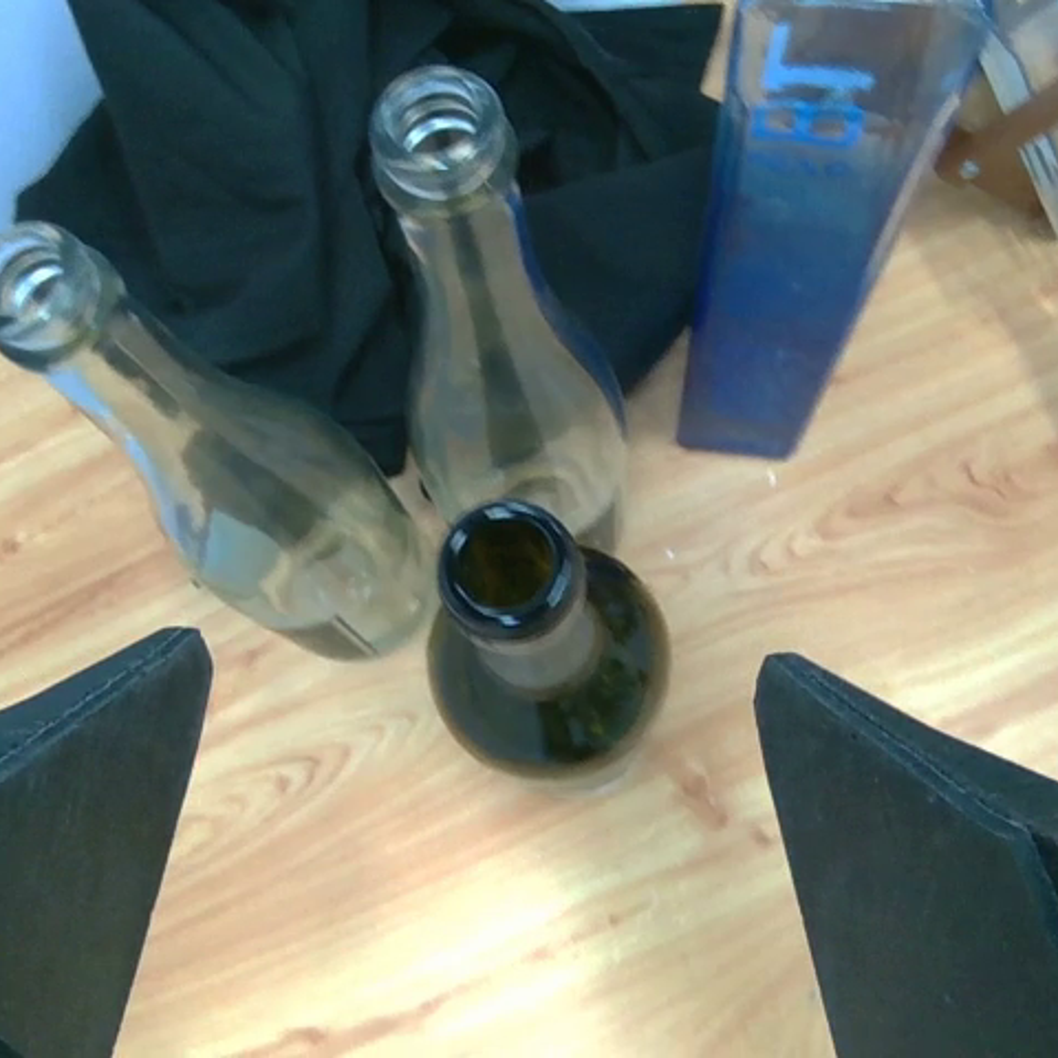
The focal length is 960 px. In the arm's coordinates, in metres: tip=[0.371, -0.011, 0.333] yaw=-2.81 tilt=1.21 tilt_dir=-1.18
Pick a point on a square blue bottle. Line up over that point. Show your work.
Square blue bottle: at (821, 221)
Spot straight below the gripper: (555, 750)
Gap right in the image ≈ 0.084 m
Gap up in the image ≈ 0.158 m
Image right, in the arm's axes = (cos(yaw), sin(yaw)) = (cos(-2.81), sin(-2.81)) = (-0.946, -0.326)
Image up, in the arm's axes = (-sin(yaw), cos(yaw)) = (0.326, -0.946)
Move = gap right × image right + gap up × image up = 0.084 × (-0.946, -0.326) + 0.158 × (0.326, -0.946) = (-0.028, -0.177) m
New position = tip + move = (0.371, -0.011) + (-0.028, -0.177) = (0.343, -0.188) m
Length of the move = √((-0.028)² + (-0.177)²) = 0.179 m
Lined up before moving (within 0.02 m)? 0.179 ≥ 0.02, so no
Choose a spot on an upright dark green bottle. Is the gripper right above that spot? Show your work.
Upright dark green bottle: at (549, 640)
Spot straight below the gripper: (555, 750)
Gap right in the image ≈ 0.006 m
Gap up in the image ≈ 0.014 m
Image right, in the arm's axes = (cos(yaw), sin(yaw)) = (cos(-2.81), sin(-2.81)) = (-0.946, -0.326)
Image up, in the arm's axes = (-sin(yaw), cos(yaw)) = (0.326, -0.946)
Move = gap right × image right + gap up × image up = 0.006 × (-0.946, -0.326) + 0.014 × (0.326, -0.946) = (-0.001, -0.015) m
New position = tip + move = (0.371, -0.011) + (-0.001, -0.015) = (0.370, -0.026) m
Length of the move = √((-0.001)² + (-0.015)²) = 0.015 m
Lined up (within 0.02 m)? 0.015 < 0.02, so yes
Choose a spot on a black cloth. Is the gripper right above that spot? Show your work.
Black cloth: at (281, 155)
Spot straight below the gripper: (555, 750)
Gap right in the image ≈ -0.122 m
Gap up in the image ≈ 0.257 m
Image right, in the arm's axes = (cos(yaw), sin(yaw)) = (cos(-2.81), sin(-2.81)) = (-0.946, -0.326)
Image up, in the arm's axes = (-sin(yaw), cos(yaw)) = (0.326, -0.946)
Move = gap right × image right + gap up × image up = -0.122 × (-0.946, -0.326) + 0.257 × (0.326, -0.946) = (0.199, -0.203) m
New position = tip + move = (0.371, -0.011) + (0.199, -0.203) = (0.570, -0.214) m
Length of the move = √(0.199² + (-0.203)²) = 0.284 m
Lined up (within 0.02 m)? 0.284 ≥ 0.02, so no
